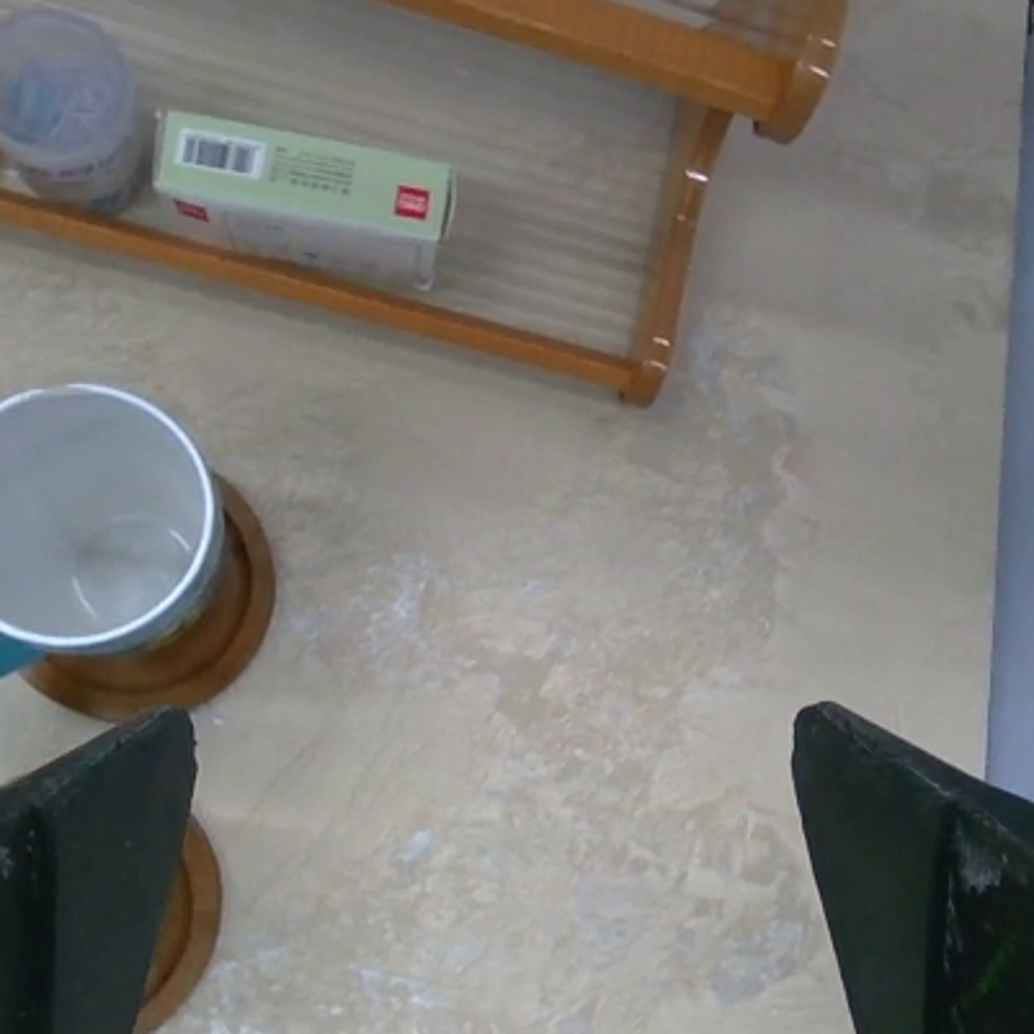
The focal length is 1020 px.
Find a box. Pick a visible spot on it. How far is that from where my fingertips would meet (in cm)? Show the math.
Where the fingertips would meet: at (491, 722), depth ≈ 15.0 cm
Box: at (318, 202), depth ≈ 38.8 cm
Ahead = object depth - fingertip depth = 38.8 - 15.0 = 23.8 cm
Right of the fingertips ≈ -6.8 cm
Down from the fingertips ≈ -17.4 cm
Distance = √(ahead² + right² + down²) = √(23.8² + (-6.8)² + (-17.4)²) = 30.3 cm
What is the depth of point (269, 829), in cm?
40.4
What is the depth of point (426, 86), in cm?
46.6
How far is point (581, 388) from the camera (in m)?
0.46
